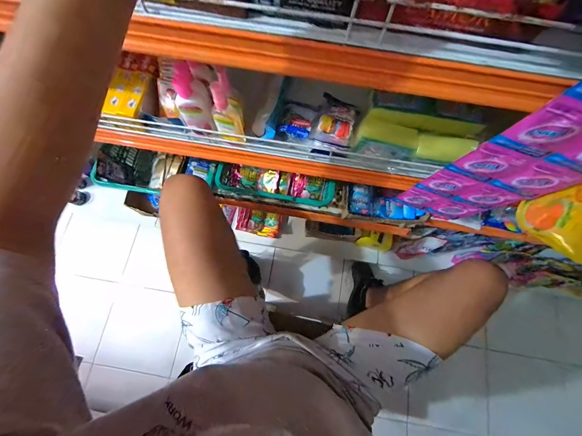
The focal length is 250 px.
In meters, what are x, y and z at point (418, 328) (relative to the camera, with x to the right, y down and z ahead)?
(0.243, 0.210, 0.471)

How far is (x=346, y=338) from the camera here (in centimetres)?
50.9

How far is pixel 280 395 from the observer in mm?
344

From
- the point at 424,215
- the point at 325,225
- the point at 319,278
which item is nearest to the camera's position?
the point at 424,215

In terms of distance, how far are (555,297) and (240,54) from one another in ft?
4.912

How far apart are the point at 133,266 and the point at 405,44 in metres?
1.189

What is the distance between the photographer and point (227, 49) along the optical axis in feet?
0.909

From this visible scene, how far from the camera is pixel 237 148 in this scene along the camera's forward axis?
0.498 meters

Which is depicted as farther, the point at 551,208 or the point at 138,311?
the point at 138,311

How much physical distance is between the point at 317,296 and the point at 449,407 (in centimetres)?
70.4

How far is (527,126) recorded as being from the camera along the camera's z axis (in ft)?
0.936

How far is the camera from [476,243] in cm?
87.0

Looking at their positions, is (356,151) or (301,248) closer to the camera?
(356,151)

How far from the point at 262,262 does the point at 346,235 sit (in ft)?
1.206

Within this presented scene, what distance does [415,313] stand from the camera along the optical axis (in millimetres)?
484

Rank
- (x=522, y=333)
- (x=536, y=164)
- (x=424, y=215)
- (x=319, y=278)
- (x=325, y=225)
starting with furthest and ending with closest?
(x=522, y=333), (x=319, y=278), (x=325, y=225), (x=424, y=215), (x=536, y=164)

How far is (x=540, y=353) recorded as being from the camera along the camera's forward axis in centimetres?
107.0

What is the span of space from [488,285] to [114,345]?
122.3 cm

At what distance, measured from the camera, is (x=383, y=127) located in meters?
0.451

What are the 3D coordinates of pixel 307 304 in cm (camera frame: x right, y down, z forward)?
(6.6, 35.6, 101.6)

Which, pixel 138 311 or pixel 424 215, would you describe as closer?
pixel 424 215

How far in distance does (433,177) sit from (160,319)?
1137 millimetres

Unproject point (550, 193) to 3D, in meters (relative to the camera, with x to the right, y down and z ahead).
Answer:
(0.410, -0.039, 0.391)
